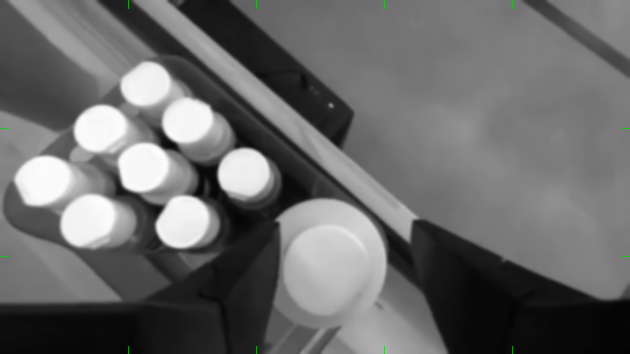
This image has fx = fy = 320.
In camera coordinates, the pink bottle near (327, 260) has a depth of 0.096 meters.
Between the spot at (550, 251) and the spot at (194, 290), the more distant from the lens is the spot at (550, 251).
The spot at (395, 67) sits 1.252 meters from the camera.
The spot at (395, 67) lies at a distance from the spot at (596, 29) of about 0.886 meters.
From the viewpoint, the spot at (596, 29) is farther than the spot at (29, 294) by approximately 1.083 meters.
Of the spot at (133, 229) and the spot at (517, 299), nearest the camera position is the spot at (517, 299).
